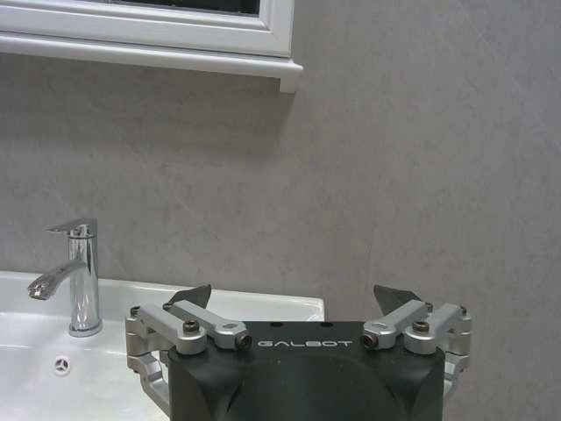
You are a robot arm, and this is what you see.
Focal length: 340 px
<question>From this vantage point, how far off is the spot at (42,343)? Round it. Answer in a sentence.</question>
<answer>It's about 0.53 m away.</answer>
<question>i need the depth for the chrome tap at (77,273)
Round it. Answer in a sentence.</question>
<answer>I'd estimate 0.54 m.</answer>
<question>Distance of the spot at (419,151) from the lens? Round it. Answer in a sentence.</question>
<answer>I'd say 0.61 m.</answer>
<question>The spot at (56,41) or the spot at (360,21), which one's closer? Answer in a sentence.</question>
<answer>The nearer one is the spot at (56,41).</answer>
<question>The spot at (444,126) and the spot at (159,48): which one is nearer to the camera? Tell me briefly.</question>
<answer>The spot at (159,48), by the look of it.</answer>
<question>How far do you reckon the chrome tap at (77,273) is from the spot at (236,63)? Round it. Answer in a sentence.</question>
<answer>The distance is about 0.41 m.</answer>
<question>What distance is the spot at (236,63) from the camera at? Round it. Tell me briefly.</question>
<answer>Around 0.48 m.</answer>
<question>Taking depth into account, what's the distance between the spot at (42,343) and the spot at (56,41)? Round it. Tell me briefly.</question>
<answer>About 0.45 m apart.</answer>
